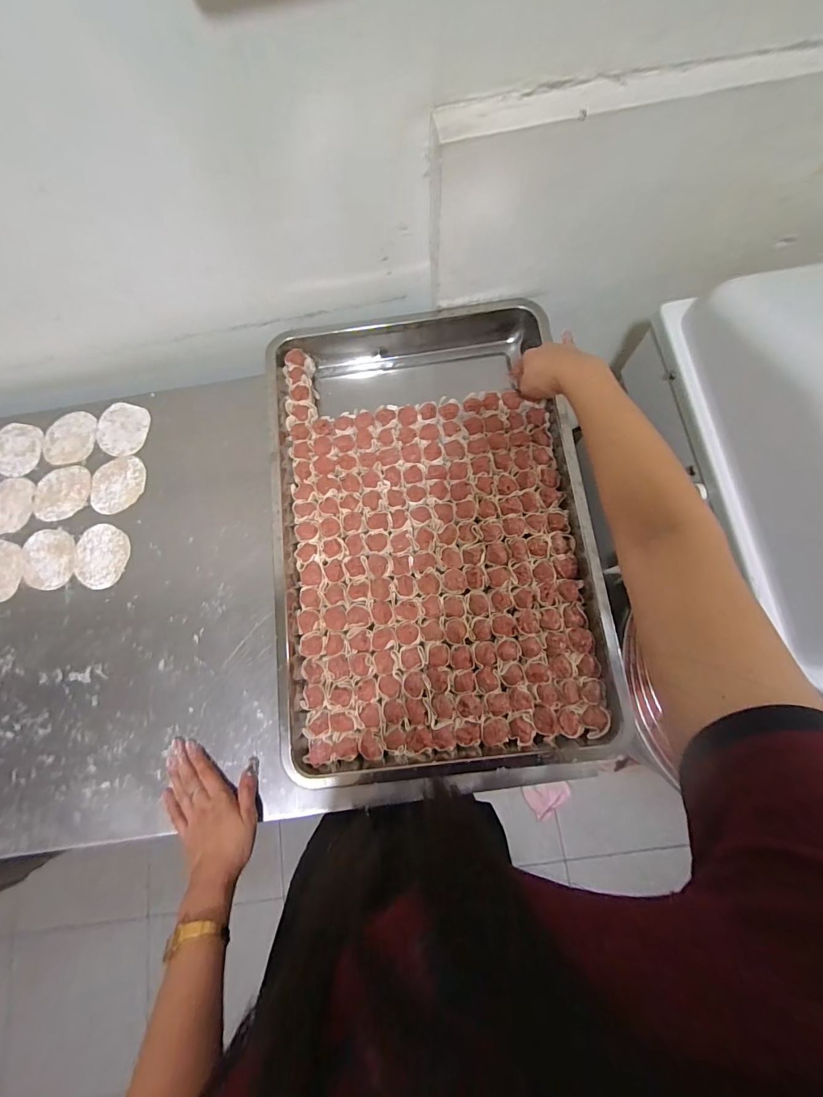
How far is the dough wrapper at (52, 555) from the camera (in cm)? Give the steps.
Endpoints: (48, 528), (48, 591)
Actual size ≈ 8.9 cm
Size in the image = 591 - 528 = 63 px
Focal length ≈ 420 px
Distance = focal length · actual size / size in the image = 420 · 8.9 / 63 = 59.3 cm
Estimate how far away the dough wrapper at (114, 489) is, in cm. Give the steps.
Endpoints: (116, 457), (116, 514)
Actual size ≈ 8.2 cm
Size in the image = 514 - 457 = 57 px
Distance = focal length · actual size / size in the image = 420 · 8.2 / 57 = 60.4 cm
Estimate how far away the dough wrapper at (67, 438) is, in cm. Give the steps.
Endpoints: (70, 413), (70, 465)
Actual size ≈ 7.9 cm
Size in the image = 465 - 413 = 52 px
Distance = focal length · actual size / size in the image = 420 · 7.9 / 52 = 63.8 cm
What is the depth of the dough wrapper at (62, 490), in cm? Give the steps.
Endpoints: (34, 494), (90, 494)
Actual size ≈ 8.0 cm
Size in the image = 90 - 34 = 56 px
Distance = focal length · actual size / size in the image = 420 · 8.0 / 56 = 60.0 cm
